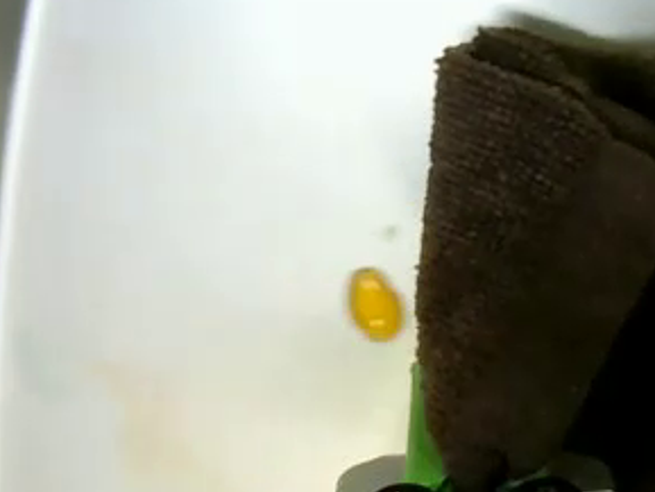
- Where along the depth axis is the surface at x=347, y=266, counting from the camera? Report lengths in cm. Return JSON.
- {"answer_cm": 18}
- Where along the depth axis is the surface at x=191, y=477, counting from the camera? Report lengths in cm. Return JSON.
- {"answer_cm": 21}
- Where along the depth axis is the surface at x=75, y=225, counting from the camera? Report lengths in cm. Return JSON.
- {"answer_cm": 19}
- Where along the depth axis is the surface at x=404, y=162, counting from the camera? Report lengths in cm. Return JSON.
- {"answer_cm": 17}
- Where along the depth axis is the surface at x=143, y=391, counting from the camera? Report lengths in cm. Return JSON.
- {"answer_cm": 21}
- Where along the depth axis is the surface at x=585, y=266, counting from the camera? Report lengths in cm. Return JSON.
- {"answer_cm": 11}
